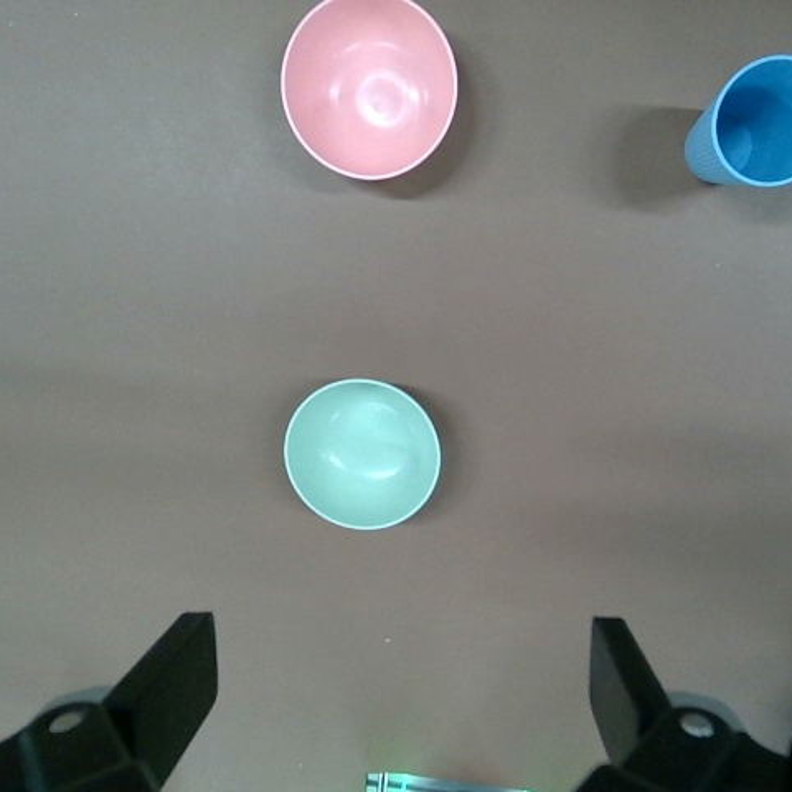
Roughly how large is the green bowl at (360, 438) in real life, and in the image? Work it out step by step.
Actual size ≈ 13.7 cm
Edge pixels: (284, 454), (439, 454)
Apparent size = 439 - 284 = 155 px
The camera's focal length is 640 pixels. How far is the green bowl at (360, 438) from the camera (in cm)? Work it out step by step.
Distance from the camera = focal length × actual size / apparent size = 640 × 13.7 / 155 = 56.6 cm
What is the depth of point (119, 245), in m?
0.572
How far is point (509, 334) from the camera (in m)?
0.571
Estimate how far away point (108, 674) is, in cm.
67.2
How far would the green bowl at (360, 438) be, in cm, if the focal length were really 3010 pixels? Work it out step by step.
Distance from the camera = focal length × actual size / apparent size = 3010 × 13.7 / 155 = 266.0 cm
